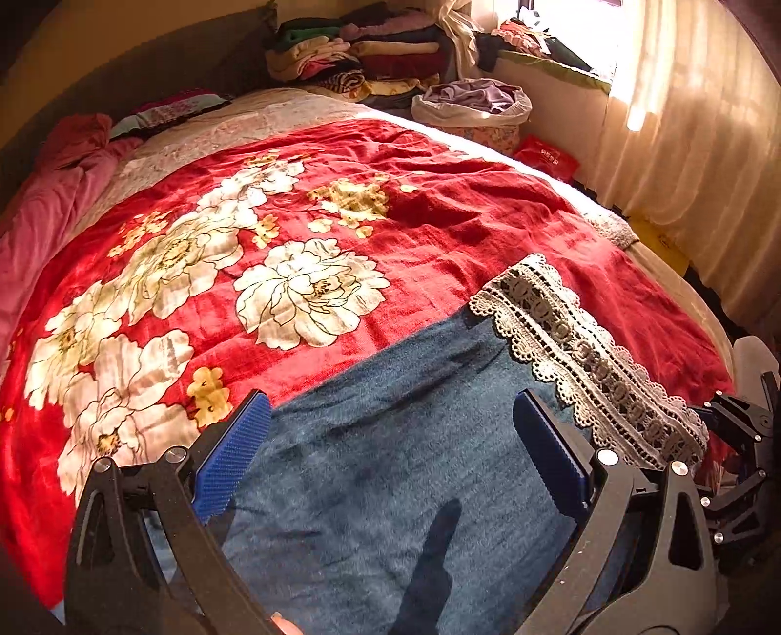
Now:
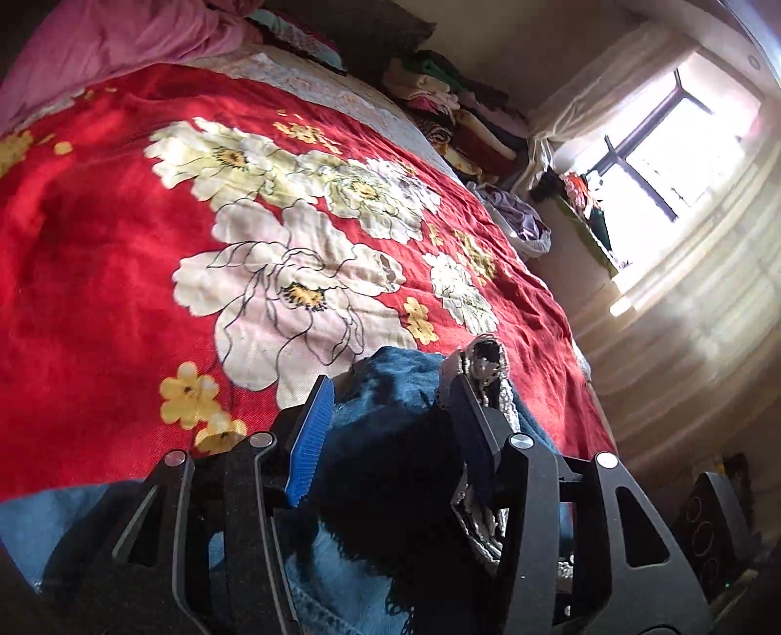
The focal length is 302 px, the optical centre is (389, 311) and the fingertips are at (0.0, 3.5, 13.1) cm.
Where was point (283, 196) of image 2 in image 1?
[92, 349]
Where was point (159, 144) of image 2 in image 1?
[28, 379]
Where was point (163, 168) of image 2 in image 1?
[33, 398]
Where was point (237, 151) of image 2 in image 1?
[70, 328]
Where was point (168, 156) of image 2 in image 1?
[33, 385]
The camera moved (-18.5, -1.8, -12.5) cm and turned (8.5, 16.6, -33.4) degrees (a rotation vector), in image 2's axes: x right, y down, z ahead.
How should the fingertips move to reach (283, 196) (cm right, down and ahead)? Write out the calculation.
In image 1: (92, 349)
Lens distortion: too large to triangulate
Estimated depth ≈ 21.3 cm
Right of the camera ≈ -8.3 cm
Down from the camera ≈ -9.0 cm
From the fingertips = (right, down, depth) - fingertips = (-8.3, -9.0, 21.3) - (0.0, 3.5, 13.1) = (-8.3, -12.5, 8.2) cm
Would the fingertips close on that exact spot? no
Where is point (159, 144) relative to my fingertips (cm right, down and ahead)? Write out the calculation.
In image 1: (28, 379)
Lens distortion: too large to triangulate
Estimated depth ≈ 13.9 cm
Right of the camera ≈ -16.1 cm
Down from the camera ≈ -11.6 cm
From the fingertips = (right, down, depth) - fingertips = (-16.1, -11.6, 13.9) - (0.0, 3.5, 13.1) = (-16.1, -15.1, 0.8) cm
Would the fingertips close on that exact spot? no
